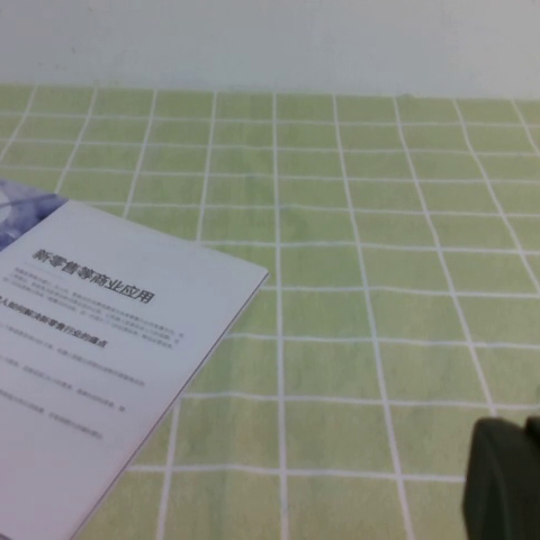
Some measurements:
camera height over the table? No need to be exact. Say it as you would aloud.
Twenty-four centimetres.

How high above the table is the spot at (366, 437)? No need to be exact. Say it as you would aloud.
Zero centimetres.

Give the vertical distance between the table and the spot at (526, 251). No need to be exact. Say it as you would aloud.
Zero centimetres.

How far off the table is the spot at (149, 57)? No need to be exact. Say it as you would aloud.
Three centimetres.

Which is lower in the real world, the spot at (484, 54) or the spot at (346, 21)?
The spot at (484, 54).

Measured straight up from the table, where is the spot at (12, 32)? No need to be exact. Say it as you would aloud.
Four centimetres.

